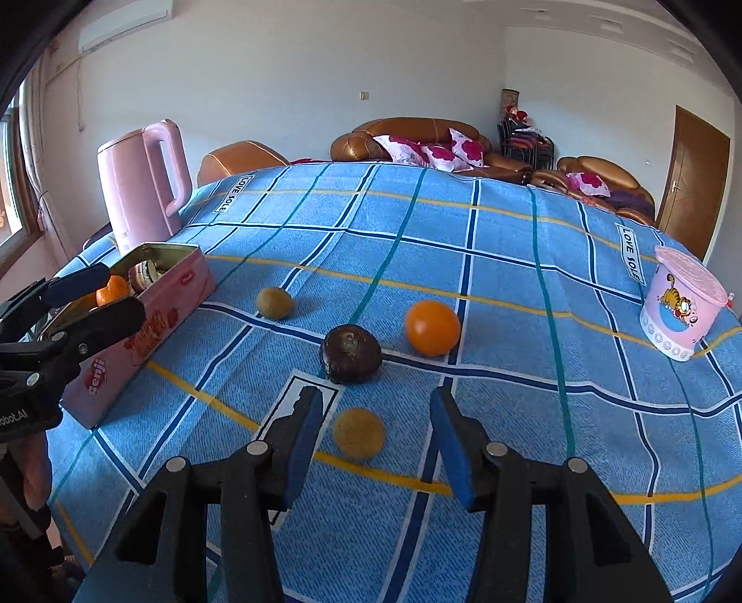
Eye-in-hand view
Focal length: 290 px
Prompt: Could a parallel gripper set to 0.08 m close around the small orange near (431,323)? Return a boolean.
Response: True

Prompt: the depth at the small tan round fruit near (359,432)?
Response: 0.128 m

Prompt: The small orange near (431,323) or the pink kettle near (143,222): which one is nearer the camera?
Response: The small orange

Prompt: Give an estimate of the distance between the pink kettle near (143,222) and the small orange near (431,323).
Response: 0.477 m

